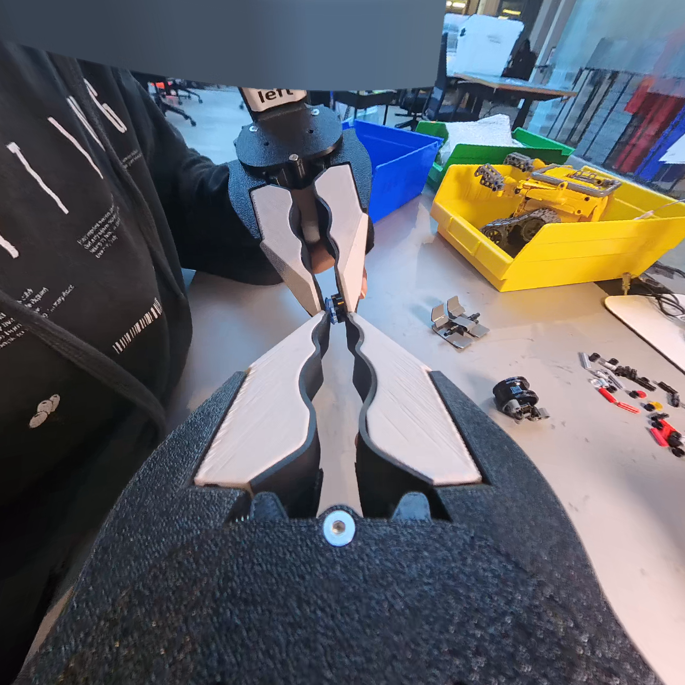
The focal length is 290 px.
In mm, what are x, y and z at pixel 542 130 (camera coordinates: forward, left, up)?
(4517, -3137, 3328)

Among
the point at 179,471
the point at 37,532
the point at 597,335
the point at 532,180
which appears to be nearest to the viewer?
the point at 179,471

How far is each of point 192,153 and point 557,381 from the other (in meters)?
0.48

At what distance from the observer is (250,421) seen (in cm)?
7.7

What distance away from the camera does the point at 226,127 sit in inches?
143.00

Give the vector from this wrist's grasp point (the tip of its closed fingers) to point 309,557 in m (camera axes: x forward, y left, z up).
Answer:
(-0.105, 0.005, -0.050)

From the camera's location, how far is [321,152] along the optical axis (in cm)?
18.2

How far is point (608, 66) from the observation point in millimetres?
3694

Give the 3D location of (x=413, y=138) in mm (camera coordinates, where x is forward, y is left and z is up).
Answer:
(603, -149, 429)

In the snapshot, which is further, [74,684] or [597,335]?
[597,335]

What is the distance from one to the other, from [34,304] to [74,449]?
0.08 metres

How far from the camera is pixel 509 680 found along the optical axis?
0.04 m

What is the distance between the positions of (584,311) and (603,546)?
0.30m

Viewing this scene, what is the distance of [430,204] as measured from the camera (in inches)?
23.84

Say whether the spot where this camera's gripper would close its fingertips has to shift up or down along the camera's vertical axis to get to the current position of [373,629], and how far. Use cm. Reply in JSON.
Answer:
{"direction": "down", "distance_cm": 5.5}

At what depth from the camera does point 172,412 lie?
23.8cm

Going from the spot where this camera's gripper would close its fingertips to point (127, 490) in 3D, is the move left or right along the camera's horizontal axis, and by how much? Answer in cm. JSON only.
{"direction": "left", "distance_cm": 4.6}

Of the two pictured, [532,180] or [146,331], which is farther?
[532,180]

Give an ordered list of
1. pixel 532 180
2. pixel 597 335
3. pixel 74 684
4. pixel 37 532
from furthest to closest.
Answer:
pixel 532 180
pixel 597 335
pixel 37 532
pixel 74 684

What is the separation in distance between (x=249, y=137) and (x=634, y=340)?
1.527 feet

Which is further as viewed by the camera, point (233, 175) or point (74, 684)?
point (233, 175)

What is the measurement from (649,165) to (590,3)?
7.769ft

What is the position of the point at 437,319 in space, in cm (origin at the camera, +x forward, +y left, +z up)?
(33.1, -11.0, 2.7)

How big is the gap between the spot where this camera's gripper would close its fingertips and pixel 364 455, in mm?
90

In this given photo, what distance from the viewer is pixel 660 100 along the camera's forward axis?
10.889ft

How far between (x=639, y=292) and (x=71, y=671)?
61.6 centimetres

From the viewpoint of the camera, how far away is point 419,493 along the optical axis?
61 millimetres
